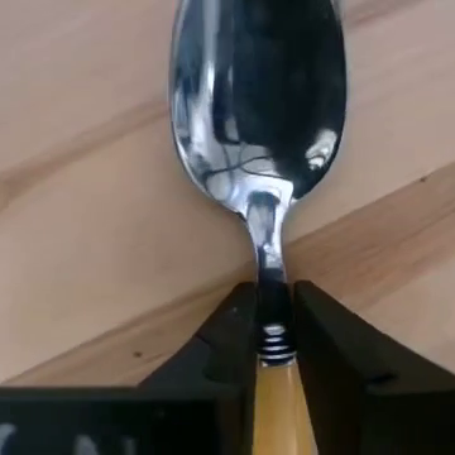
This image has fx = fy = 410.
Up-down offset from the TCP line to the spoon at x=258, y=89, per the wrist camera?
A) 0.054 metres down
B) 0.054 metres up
B
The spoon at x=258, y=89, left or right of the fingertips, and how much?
0.005 metres to the left
